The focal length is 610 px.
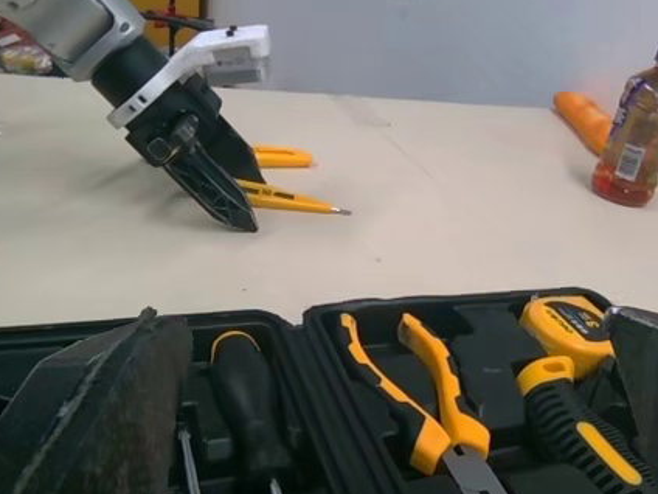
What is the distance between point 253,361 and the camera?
0.873ft

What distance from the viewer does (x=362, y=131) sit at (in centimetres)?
67.1

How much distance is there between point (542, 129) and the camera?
2.548 feet

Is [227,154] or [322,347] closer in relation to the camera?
[322,347]

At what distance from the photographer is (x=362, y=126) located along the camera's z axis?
26.89 inches

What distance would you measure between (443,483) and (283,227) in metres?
0.253

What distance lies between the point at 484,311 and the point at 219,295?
0.488ft

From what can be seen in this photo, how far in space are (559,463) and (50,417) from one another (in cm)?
22.6

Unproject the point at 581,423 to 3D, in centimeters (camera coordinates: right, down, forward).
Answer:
(10.6, 7.4, 24.9)

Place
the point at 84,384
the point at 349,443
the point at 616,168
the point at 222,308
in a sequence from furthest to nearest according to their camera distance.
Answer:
the point at 616,168 → the point at 222,308 → the point at 349,443 → the point at 84,384

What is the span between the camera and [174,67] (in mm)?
402

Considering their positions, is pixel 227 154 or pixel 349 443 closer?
pixel 349 443

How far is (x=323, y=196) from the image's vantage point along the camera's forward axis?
496mm

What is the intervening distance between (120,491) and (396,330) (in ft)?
0.835

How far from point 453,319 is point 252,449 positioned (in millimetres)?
141

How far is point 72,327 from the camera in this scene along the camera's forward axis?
0.270 metres

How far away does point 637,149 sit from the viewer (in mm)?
571

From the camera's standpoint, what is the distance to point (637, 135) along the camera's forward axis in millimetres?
569

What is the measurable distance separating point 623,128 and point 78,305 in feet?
1.662

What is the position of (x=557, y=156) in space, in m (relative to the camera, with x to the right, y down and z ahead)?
(0.261, -0.104, 0.689)

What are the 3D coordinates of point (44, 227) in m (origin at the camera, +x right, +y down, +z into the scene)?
(-0.179, -0.012, 0.395)

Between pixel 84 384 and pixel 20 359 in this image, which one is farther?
pixel 20 359

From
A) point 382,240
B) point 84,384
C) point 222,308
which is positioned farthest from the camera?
point 382,240
